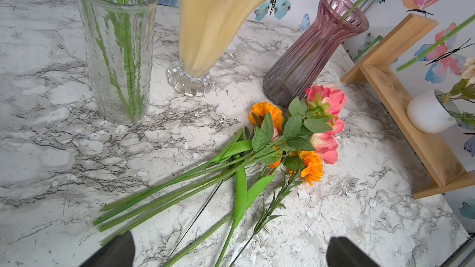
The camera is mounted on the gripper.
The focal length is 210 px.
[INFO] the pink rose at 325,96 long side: 83 mm
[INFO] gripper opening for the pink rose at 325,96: 50 mm
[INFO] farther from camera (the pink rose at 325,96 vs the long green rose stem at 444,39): The long green rose stem
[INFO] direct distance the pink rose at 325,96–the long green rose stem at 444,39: 488 mm
